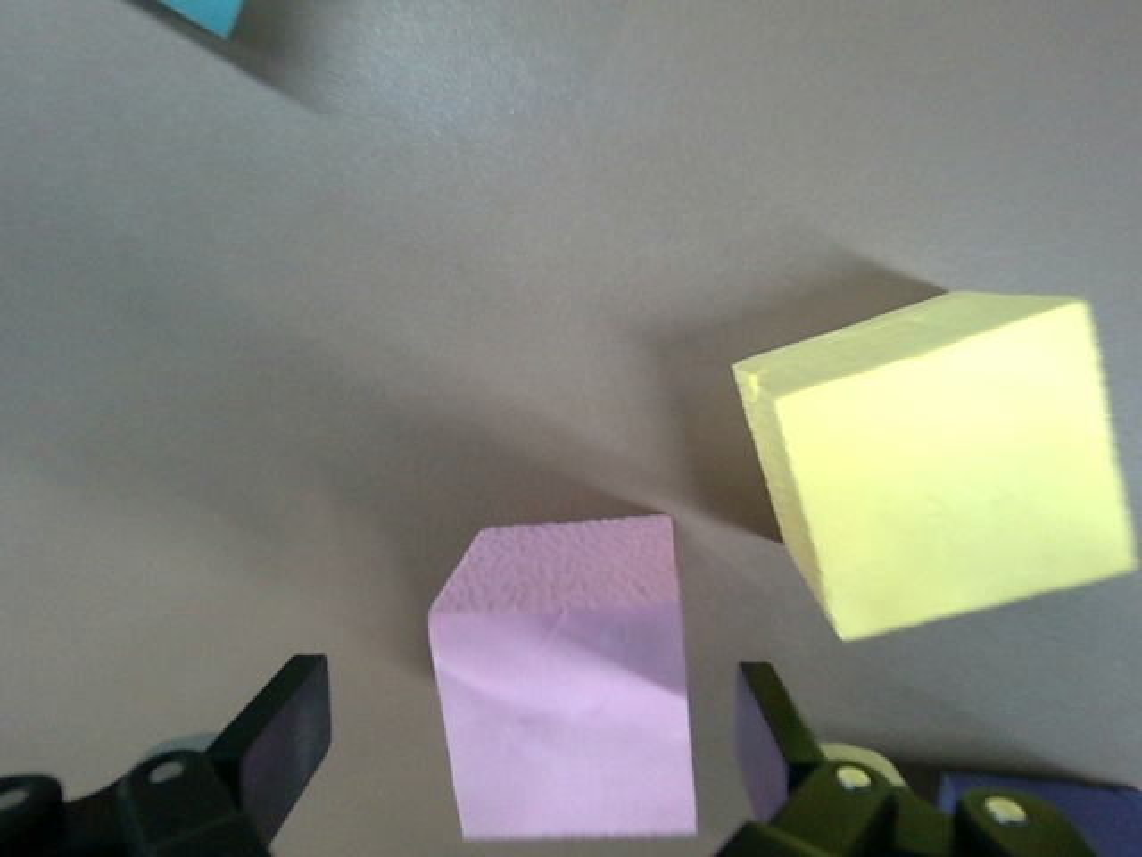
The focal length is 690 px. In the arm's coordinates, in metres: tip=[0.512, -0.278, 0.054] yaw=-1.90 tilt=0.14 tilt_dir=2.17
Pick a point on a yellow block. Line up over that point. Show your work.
Yellow block: at (934, 436)
Spot straight below the gripper: (533, 697)
Error right in the image: about 0.085 m
Error up in the image: about 0.064 m
Image right, in the arm's axes = (cos(yaw), sin(yaw)) = (cos(-1.90), sin(-1.90)) = (-0.323, -0.946)
Image up, in the arm's axes = (-sin(yaw), cos(yaw)) = (0.946, -0.323)
Move = error right * image right + error up * image up = 0.085 * (-0.323, -0.946) + 0.064 * (0.946, -0.323) = (0.033, -0.101) m
Goal = tip + move = (0.512, -0.278) + (0.033, -0.101) = (0.545, -0.379) m
Length of the move = sqrt(0.033^2 + (-0.101)^2) = 0.106 m
Lined up before the move (within 0.02 m)? 0.106 >= 0.02, so no
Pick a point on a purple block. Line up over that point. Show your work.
Purple block: at (557, 616)
Spot straight below the gripper: (533, 697)
Error right in the image: about 0.007 m
Error up in the image: about 0.023 m
Image right, in the arm's axes = (cos(yaw), sin(yaw)) = (cos(-1.90), sin(-1.90)) = (-0.323, -0.946)
Image up, in the arm's axes = (-sin(yaw), cos(yaw)) = (0.946, -0.323)
Move = error right * image right + error up * image up = 0.007 * (-0.323, -0.946) + 0.023 * (0.946, -0.323) = (0.019, -0.014) m
Goal = tip + move = (0.512, -0.278) + (0.019, -0.014) = (0.531, -0.292) m
Length of the move = sqrt(0.019^2 + (-0.014)^2) = 0.024 m
Lined up before the move (within 0.02 m)? 0.024 >= 0.02, so no
